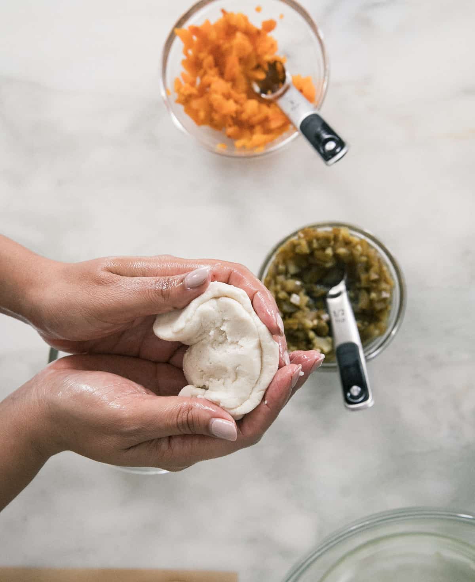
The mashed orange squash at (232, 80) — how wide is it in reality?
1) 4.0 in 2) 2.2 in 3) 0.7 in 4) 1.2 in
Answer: 1
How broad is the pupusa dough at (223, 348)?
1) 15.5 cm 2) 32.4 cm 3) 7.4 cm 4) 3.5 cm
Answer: 3
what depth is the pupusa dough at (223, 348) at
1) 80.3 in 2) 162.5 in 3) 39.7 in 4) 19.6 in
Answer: 4
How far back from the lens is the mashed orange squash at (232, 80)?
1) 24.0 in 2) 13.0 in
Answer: 1
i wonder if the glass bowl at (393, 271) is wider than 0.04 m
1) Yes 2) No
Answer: 1
